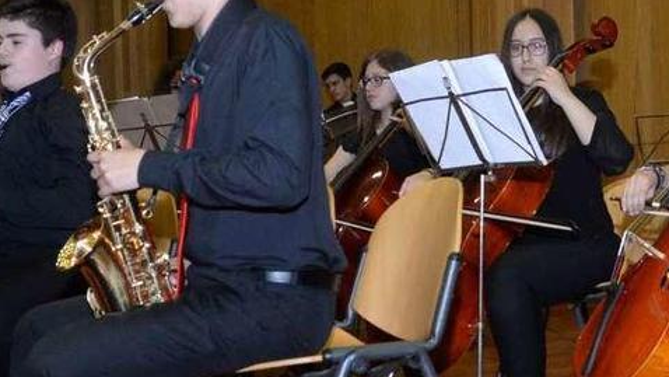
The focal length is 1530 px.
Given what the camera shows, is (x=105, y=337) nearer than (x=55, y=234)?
Yes

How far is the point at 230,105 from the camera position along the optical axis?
102 inches

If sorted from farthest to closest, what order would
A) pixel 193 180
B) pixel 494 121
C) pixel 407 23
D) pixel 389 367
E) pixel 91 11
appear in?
1. pixel 91 11
2. pixel 407 23
3. pixel 494 121
4. pixel 389 367
5. pixel 193 180

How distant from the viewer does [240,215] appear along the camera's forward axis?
259 centimetres

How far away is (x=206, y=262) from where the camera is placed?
261cm

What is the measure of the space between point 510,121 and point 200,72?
1171 millimetres

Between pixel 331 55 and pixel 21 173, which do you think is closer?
pixel 21 173

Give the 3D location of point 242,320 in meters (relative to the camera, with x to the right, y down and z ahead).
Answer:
(-0.15, 0.22, 2.53)

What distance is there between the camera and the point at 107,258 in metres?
2.96

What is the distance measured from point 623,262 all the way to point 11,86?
1.64 metres

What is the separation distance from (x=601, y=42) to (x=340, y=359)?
170cm

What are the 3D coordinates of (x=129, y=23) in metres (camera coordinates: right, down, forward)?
(-0.38, -0.31, 2.84)

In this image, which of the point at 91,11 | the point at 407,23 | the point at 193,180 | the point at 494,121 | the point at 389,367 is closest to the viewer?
the point at 193,180

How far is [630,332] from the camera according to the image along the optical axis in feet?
11.1

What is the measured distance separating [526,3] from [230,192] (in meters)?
5.66

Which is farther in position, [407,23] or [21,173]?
[407,23]

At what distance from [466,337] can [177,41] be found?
6.64m

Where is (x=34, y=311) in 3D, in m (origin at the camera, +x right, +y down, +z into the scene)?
(-0.64, 0.26, 3.24)

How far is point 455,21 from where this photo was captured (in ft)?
28.2

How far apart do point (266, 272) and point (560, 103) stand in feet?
5.60

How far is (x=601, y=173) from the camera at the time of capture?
168 inches

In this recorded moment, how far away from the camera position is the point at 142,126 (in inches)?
190

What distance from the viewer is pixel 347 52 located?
9.52 m
